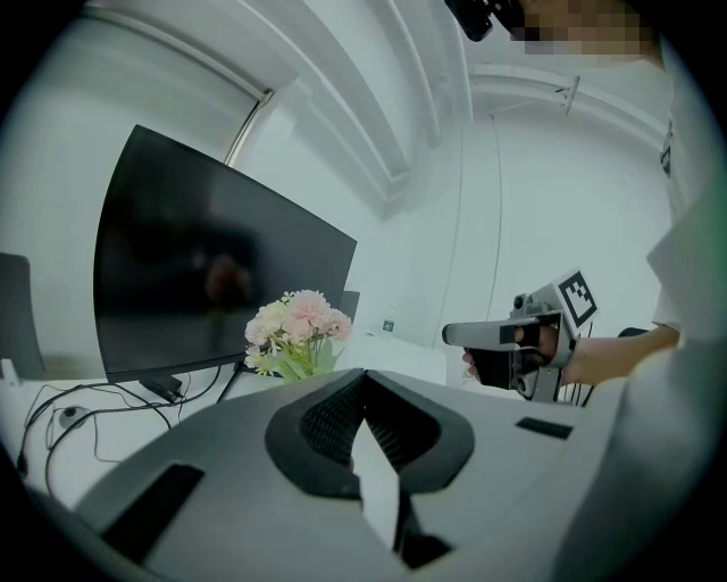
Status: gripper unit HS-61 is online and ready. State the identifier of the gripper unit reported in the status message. The gripper unit's identifier is HS-61.
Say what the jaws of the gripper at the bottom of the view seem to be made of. They seem to be made of black rubber or soft plastic with a textured inner surface.
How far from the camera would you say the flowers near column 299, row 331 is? 21.2cm
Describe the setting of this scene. It is an indoor room with pale walls, where a monitor stands on a desk.
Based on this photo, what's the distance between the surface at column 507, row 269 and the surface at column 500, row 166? 79.6cm
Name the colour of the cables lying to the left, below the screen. Black
